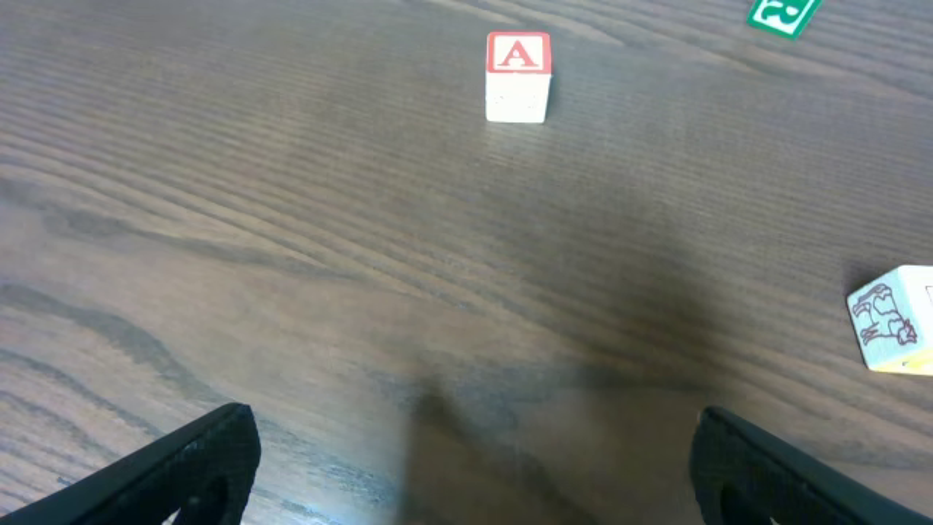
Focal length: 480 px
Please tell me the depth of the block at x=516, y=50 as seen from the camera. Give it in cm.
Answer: 22.2cm
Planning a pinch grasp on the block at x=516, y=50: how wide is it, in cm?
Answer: 2.9cm
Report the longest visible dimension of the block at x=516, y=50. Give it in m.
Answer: 0.041m
